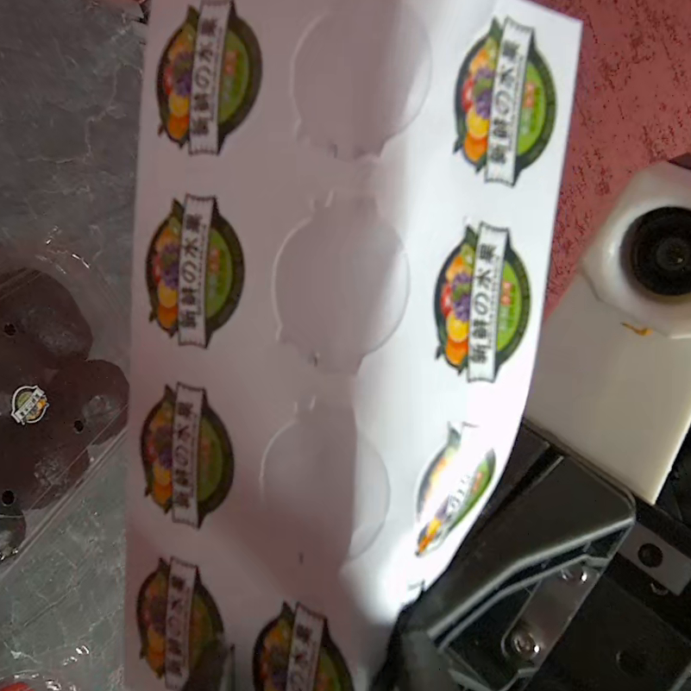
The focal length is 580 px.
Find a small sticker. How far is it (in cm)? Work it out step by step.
Position in the image: (481, 294)
Edges: (482, 223), (482, 380)
Span in pixels = 380 − 223 = 157 px
Physical span ≈ 2.2 cm
Distance = focal length × physical span / span in pixels = 580 × 2.2 / 157 = 8.1 cm
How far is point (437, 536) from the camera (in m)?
0.094
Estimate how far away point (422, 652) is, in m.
0.088
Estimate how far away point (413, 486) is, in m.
0.087
